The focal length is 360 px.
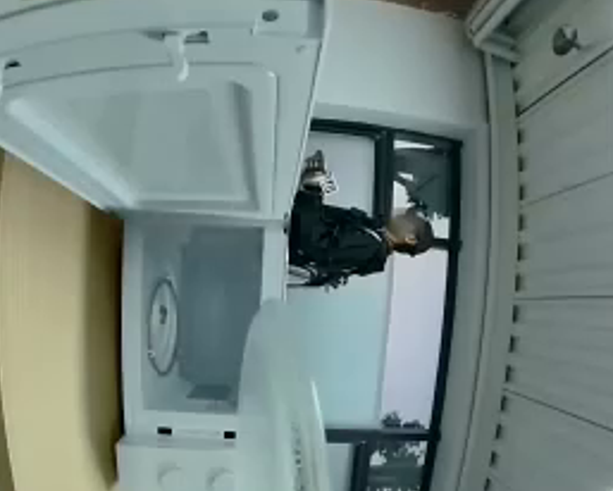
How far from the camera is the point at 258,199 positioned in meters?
0.43

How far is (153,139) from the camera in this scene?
0.860ft

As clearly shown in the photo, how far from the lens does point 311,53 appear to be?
17.2cm

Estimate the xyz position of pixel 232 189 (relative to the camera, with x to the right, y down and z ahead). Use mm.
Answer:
(-79, -63, 402)

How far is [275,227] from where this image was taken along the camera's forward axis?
0.53m

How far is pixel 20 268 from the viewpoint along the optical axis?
280 mm

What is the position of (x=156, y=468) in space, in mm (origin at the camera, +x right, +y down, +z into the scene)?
(-211, 300, 404)

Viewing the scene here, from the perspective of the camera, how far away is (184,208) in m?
0.47

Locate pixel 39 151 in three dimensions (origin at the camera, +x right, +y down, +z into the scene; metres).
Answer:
(-0.192, -0.083, 0.238)

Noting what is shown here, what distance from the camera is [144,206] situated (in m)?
0.43

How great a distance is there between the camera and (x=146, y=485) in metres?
0.40

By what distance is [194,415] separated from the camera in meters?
0.46
